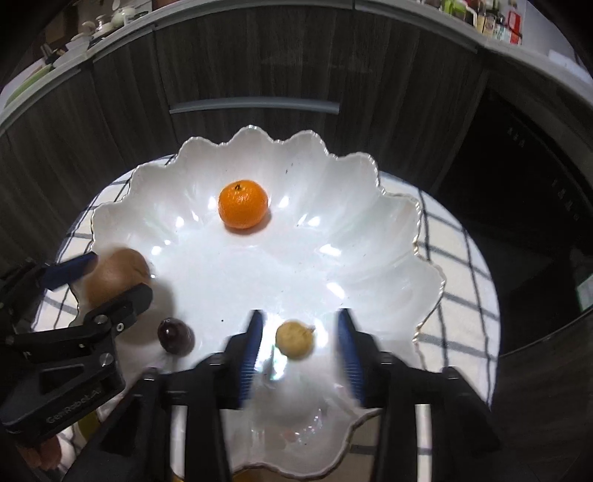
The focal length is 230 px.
distance camera to the spot at (345, 260): 195 millimetres.
camera-nearest of the spot at (141, 367) and the spot at (474, 277): The spot at (141, 367).
depth of the spot at (243, 261): 199 millimetres.
